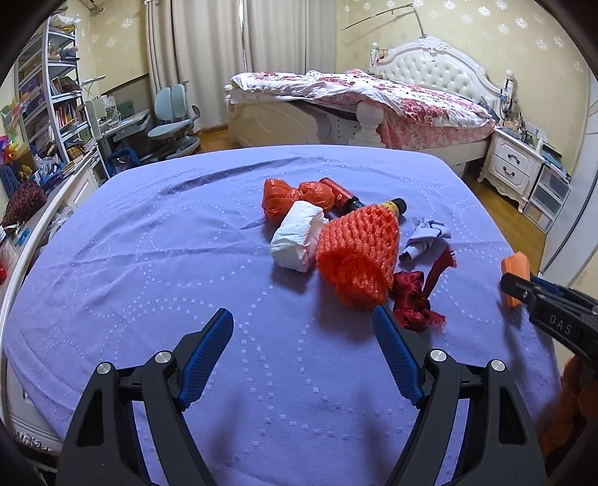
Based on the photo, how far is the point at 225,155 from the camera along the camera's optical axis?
0.390 m

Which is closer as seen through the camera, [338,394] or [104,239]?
[338,394]

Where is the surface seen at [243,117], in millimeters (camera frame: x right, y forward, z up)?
(-486, 1672, 1141)

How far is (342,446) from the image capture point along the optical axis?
0.100m

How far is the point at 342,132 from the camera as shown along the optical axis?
83.5 cm

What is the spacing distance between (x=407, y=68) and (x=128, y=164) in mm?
3068

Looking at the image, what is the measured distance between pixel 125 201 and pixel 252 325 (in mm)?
333

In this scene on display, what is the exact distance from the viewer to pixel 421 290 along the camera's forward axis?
0.156 metres

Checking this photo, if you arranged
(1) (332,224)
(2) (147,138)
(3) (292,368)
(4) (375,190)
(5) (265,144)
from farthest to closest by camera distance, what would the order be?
(2) (147,138) > (5) (265,144) > (4) (375,190) > (1) (332,224) > (3) (292,368)

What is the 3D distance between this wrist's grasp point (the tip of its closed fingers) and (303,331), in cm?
3.6

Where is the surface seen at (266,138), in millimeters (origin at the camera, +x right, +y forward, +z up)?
(-237, 1435, 780)

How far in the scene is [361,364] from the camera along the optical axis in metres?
0.138

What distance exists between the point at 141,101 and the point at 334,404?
3.044m

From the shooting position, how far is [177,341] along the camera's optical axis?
15.0 centimetres

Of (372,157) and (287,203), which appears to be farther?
(372,157)

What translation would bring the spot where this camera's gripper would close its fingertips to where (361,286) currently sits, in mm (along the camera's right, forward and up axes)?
(39, 10, 13)

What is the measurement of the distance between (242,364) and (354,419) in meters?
0.083

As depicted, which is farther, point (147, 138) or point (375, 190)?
point (147, 138)

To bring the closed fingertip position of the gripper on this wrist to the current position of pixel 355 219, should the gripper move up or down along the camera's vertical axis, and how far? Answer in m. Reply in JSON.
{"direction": "up", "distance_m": 0.057}

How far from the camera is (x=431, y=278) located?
5.75 inches

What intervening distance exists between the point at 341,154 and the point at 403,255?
24.6 centimetres

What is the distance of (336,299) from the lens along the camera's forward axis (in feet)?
0.577

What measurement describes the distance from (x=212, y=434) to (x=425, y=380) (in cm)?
13.0

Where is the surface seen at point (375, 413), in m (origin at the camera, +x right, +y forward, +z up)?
(0.047, 0.113, -0.102)

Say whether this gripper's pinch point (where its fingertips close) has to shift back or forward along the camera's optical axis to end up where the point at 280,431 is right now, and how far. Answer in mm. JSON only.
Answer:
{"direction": "back", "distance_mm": 22}

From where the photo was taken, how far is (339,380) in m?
0.132

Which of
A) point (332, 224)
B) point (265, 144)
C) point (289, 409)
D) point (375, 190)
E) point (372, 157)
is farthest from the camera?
point (265, 144)
